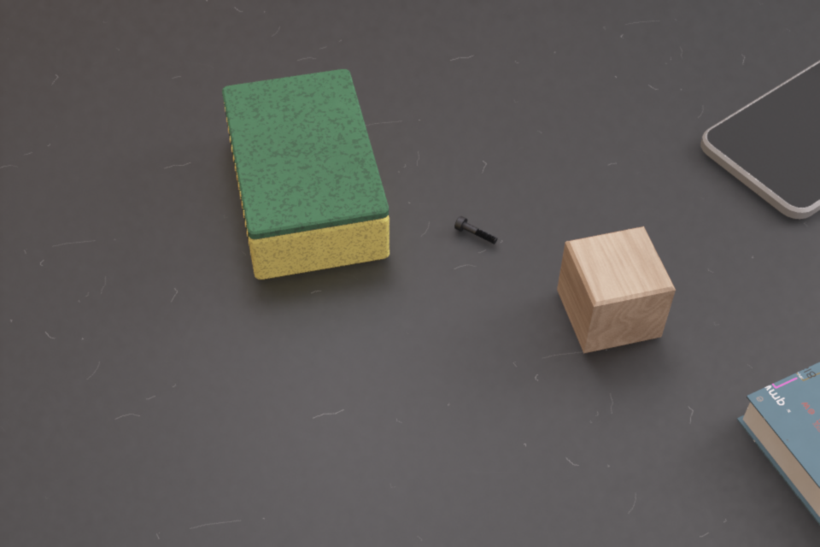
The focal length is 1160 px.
How far back from the lens is the cube at pixel <614, 289>?
=> 53.2 cm
How far is the sponge at pixel <306, 173> from where the picture was taken?
=> 57.8 cm
Distance from camera to the bolt at pixel <473, 230>: does it exceed 80 cm? Reply YES or NO.
=> NO
Compute the depth of the spot at <352, 65> in camera coordinates.
=> 68.5 cm
